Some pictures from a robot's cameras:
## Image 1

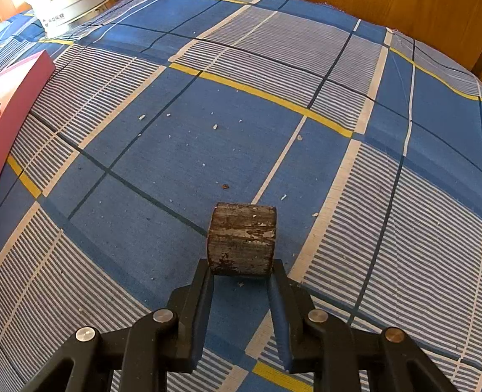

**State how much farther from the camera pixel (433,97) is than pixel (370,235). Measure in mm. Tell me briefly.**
51 millimetres behind.

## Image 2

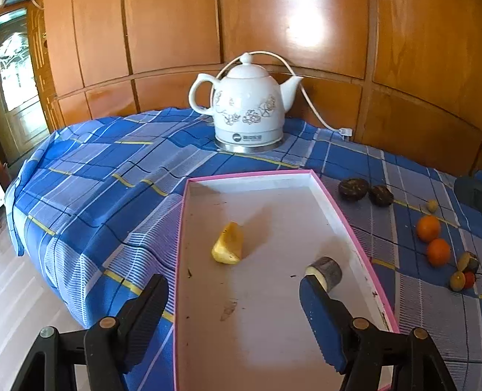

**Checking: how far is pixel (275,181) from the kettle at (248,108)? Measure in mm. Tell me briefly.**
Best guess: 155 millimetres.

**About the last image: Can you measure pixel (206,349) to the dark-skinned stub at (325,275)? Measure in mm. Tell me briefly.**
Estimated: 123 millimetres.

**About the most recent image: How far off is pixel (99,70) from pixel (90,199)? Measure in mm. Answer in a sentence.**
It's about 744 millimetres.

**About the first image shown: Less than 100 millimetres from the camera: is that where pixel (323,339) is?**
Yes

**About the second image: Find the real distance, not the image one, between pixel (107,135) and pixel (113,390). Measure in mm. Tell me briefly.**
728 millimetres

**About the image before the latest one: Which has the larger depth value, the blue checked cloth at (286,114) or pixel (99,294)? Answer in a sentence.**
I'd go with the blue checked cloth at (286,114).

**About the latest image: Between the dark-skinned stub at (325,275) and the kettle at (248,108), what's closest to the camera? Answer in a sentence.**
The nearer one is the dark-skinned stub.

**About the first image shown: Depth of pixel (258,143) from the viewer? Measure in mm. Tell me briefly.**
Estimated at 163 millimetres.

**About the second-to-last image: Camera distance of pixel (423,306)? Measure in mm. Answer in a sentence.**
That's 112 millimetres.

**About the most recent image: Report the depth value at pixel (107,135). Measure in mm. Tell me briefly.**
Roughly 603 millimetres from the viewpoint.

